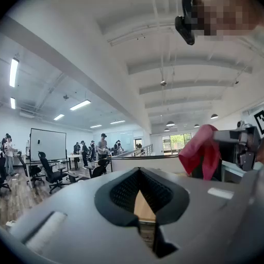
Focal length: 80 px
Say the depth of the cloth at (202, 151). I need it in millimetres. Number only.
170
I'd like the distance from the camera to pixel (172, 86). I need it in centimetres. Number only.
318.3
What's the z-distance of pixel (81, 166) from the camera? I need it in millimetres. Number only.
4344
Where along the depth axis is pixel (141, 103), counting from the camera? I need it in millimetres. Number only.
4134
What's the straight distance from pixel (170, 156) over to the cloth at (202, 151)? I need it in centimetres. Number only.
106.9
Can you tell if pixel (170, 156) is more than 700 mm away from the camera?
Yes
